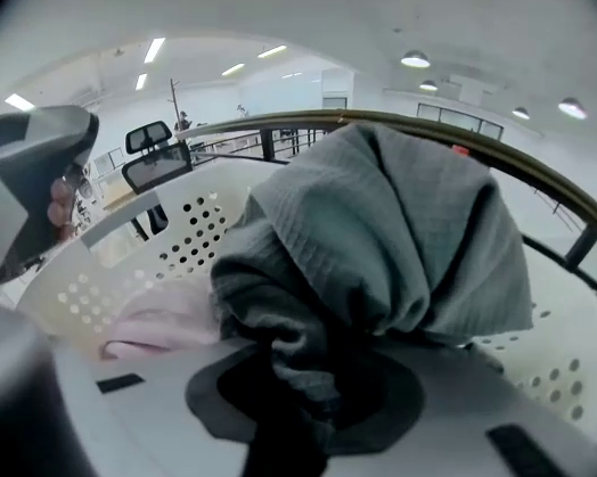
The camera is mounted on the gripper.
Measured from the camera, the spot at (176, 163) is 1139 mm away.
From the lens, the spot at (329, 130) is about 588 mm away.
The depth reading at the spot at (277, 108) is 5058 mm.
